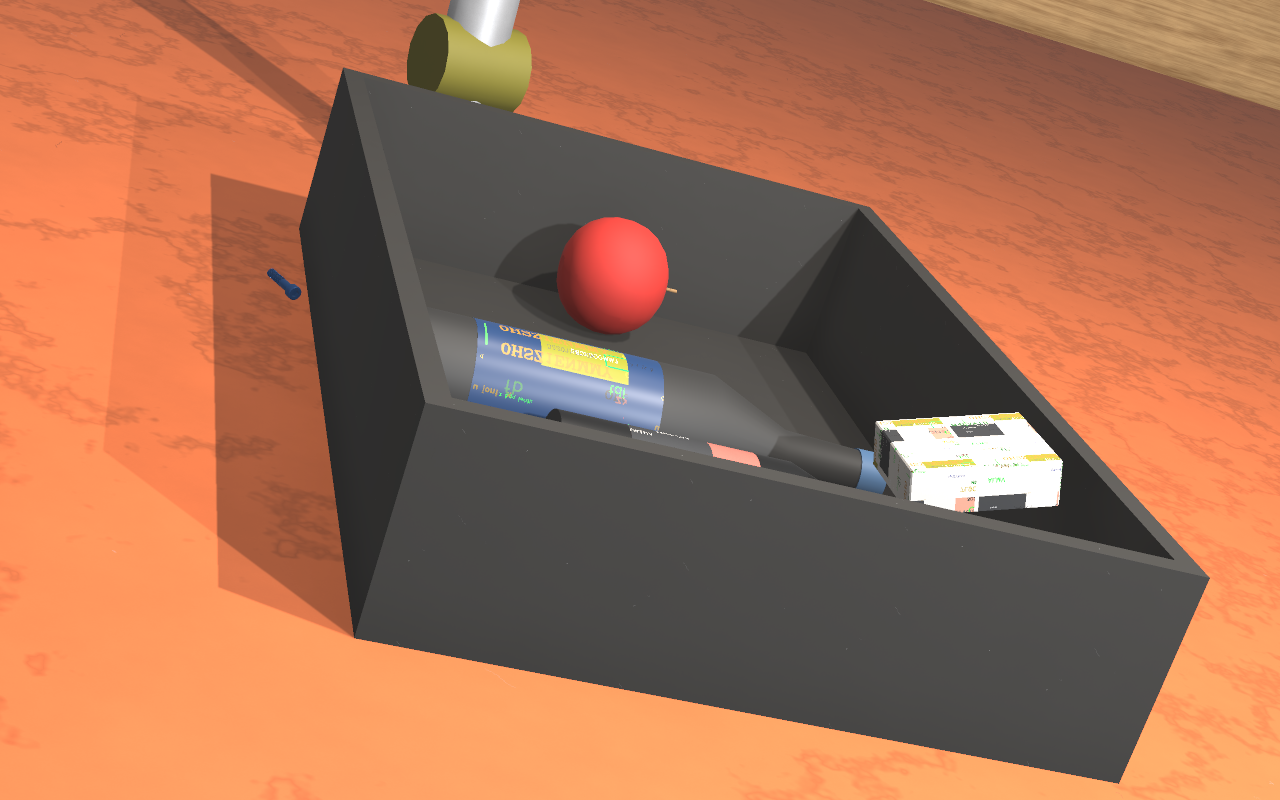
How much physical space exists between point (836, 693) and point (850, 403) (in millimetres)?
496

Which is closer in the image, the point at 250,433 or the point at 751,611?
the point at 751,611

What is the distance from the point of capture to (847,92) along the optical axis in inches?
109.48

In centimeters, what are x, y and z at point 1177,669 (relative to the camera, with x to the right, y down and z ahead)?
(31.6, 15.8, 128.4)

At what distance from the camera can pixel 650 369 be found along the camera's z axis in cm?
124.0

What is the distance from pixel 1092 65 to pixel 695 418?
2773 mm

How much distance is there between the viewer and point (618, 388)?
1221 mm

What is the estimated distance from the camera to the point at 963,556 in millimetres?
1043

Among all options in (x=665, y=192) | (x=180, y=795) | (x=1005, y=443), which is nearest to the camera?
(x=180, y=795)

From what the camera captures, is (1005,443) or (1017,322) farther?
(1017,322)

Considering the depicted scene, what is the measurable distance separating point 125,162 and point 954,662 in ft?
2.55

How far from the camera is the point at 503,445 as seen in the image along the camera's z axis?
97.6 centimetres

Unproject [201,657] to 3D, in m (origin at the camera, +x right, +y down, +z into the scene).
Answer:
(-0.188, 0.111, 0.940)

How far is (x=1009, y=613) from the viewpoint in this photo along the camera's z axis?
1060 mm

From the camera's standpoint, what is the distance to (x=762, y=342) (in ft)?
5.34

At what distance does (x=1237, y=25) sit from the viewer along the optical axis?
4020mm

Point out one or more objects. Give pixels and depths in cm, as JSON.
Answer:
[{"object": "box", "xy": [968, 462], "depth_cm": 115.3}]

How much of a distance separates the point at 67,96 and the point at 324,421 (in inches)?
22.25
